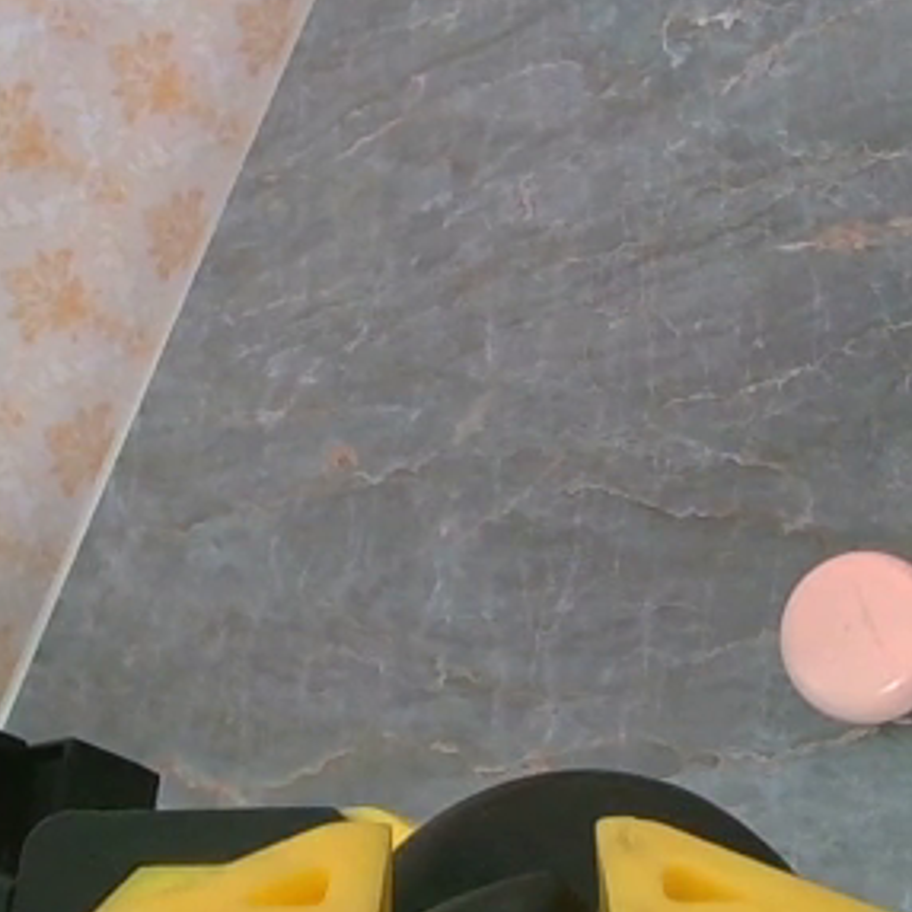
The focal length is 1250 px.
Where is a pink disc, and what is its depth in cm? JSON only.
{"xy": [862, 620], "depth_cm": 35.3}
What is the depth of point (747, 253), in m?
0.45
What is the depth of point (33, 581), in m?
0.73
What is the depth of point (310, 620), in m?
0.53
